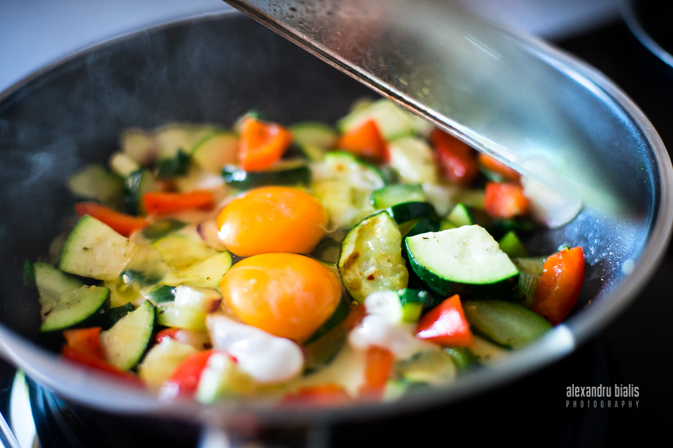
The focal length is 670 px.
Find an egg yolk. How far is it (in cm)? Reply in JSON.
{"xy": [282, 294], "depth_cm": 21.6}
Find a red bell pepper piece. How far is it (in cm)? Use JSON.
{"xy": [99, 365], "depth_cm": 20.9}
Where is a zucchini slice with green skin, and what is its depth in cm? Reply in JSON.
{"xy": [462, 262], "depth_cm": 22.3}
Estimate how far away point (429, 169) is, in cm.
28.9
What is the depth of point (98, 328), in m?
0.223
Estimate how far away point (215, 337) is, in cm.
21.5
